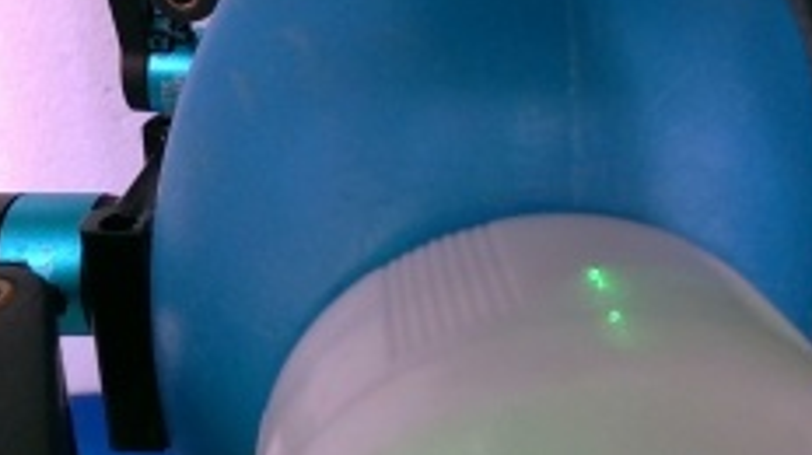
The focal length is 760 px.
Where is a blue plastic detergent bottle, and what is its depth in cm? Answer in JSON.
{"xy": [470, 64], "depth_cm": 7.6}
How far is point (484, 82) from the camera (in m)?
0.08
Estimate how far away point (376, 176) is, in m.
0.08
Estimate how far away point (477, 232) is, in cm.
7.3
